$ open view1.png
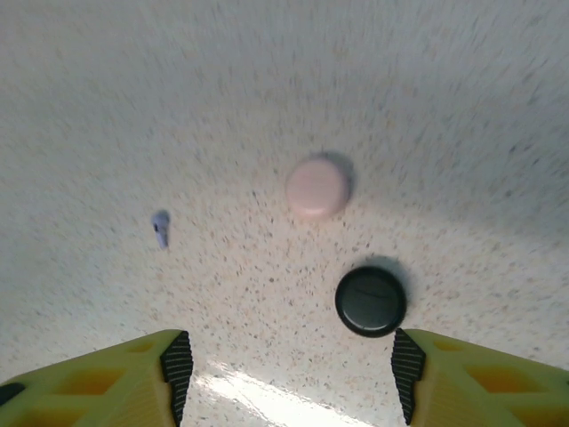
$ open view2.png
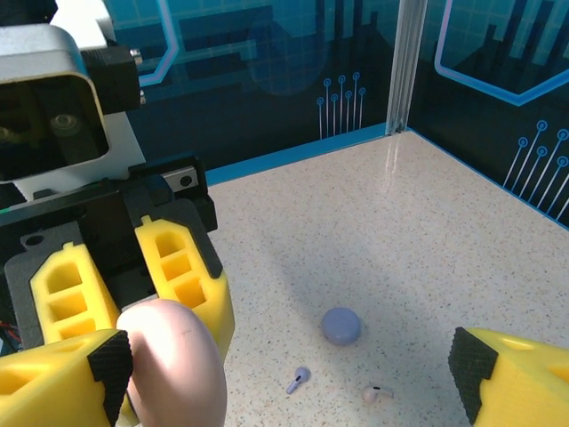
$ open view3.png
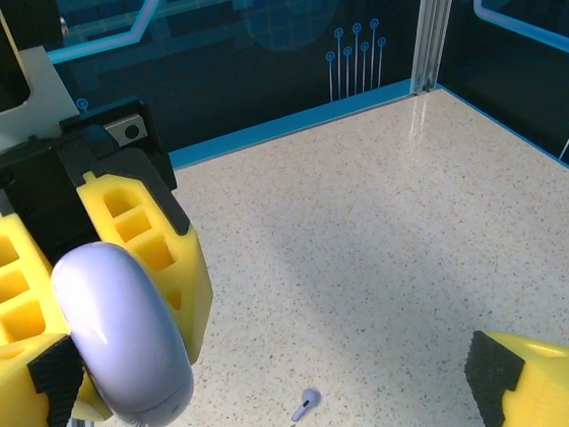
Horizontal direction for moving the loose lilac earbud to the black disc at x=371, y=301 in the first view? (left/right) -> Right.
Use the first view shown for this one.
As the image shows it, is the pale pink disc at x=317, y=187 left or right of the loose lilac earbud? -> Right.
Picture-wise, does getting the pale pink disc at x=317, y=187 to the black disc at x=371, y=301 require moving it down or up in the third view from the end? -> Down.
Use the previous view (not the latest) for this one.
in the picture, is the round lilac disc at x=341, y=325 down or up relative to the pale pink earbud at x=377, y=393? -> Up.
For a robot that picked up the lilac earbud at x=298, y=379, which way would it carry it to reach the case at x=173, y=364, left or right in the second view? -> Left.
